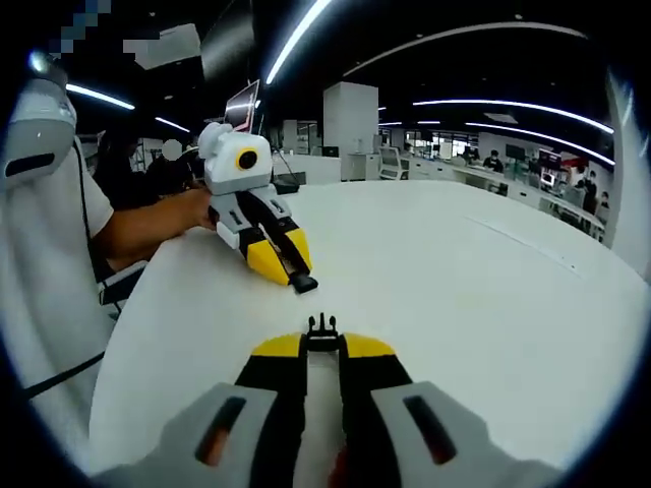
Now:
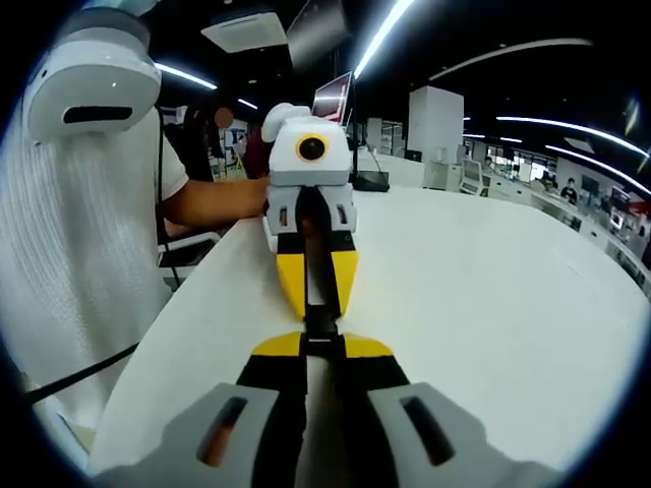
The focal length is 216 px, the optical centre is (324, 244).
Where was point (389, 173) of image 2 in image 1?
[305, 172]
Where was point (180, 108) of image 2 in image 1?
[100, 134]
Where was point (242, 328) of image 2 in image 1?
[171, 335]
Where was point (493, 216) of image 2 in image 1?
[404, 195]
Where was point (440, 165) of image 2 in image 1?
[358, 156]
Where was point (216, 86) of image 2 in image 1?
[133, 106]
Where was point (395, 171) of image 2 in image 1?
[312, 169]
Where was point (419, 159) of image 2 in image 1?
[336, 153]
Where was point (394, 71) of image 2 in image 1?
[307, 71]
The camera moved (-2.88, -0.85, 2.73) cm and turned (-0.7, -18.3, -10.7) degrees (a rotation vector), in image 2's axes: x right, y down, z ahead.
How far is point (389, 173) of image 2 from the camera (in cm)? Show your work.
In image 1: (305, 172)
Lens distortion: small
Without the rotation = (305, 172) rotated by (0.7, 18.3, 10.7) degrees = (389, 171)
Disparity in y = 171 - 173 = -2 px, too small to triangulate
Depth by eye: about 201.0 cm
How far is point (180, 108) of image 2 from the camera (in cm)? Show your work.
In image 1: (100, 134)
Lens distortion: too large to triangulate
Depth by eye: about 366.1 cm
